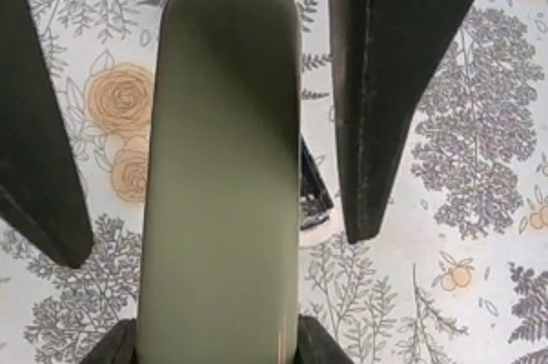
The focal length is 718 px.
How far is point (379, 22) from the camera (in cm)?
8.8
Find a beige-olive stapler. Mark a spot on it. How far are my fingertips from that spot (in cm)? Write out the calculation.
Where the fingertips would meet: pixel (218, 331), depth ≈ 14.9 cm
Beige-olive stapler: pixel (221, 213), depth ≈ 12.4 cm
Ahead = object depth − fingertip depth = 12.4 − 14.9 = -2.5 cm
Right of the fingertips ≈ 0.1 cm
Down from the fingertips ≈ -2.3 cm
Total distance = √(ahead² + right² + down²) = √((-2.5)² + 0.1² + (-2.3)²) = 3.4 cm
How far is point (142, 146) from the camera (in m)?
0.360
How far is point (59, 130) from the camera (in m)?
0.137
